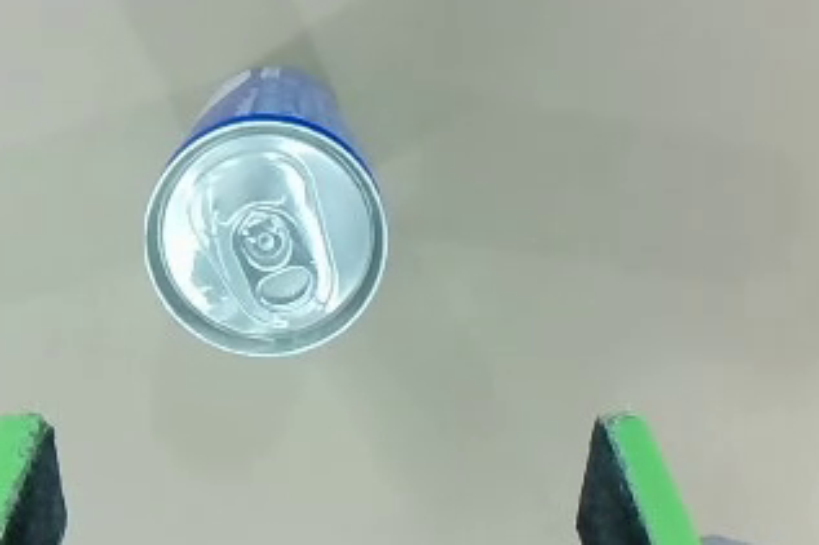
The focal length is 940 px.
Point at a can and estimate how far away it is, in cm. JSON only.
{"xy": [264, 207], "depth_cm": 20.0}
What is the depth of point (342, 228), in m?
0.20
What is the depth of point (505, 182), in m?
0.34
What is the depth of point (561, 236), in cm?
34.6
